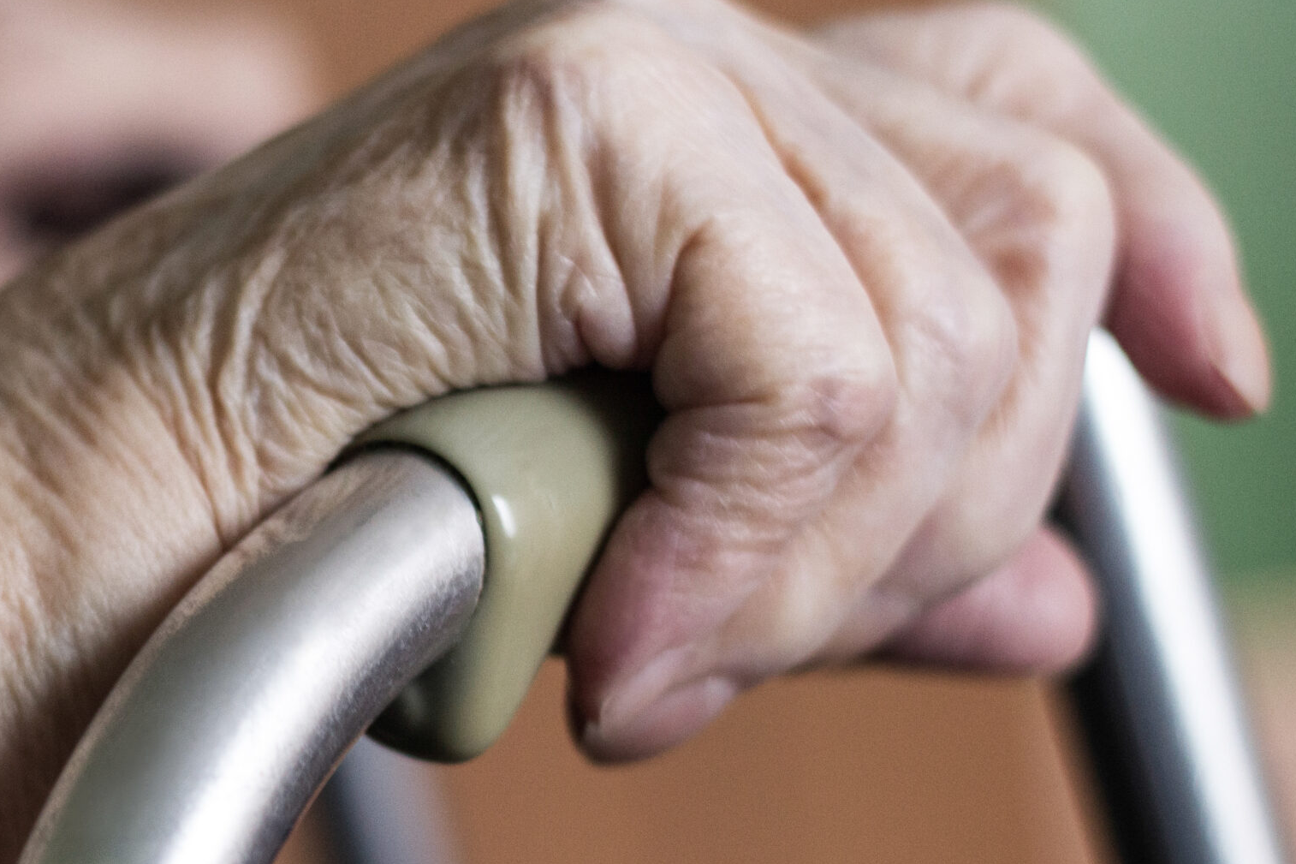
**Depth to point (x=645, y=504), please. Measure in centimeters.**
31.0 cm

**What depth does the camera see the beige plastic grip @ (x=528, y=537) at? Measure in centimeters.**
29.5 cm

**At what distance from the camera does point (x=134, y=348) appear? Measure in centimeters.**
32.9 cm

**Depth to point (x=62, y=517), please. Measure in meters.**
0.322 m

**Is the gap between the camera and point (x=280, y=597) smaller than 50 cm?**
Yes

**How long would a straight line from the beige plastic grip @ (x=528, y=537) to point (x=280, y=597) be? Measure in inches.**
1.3 in

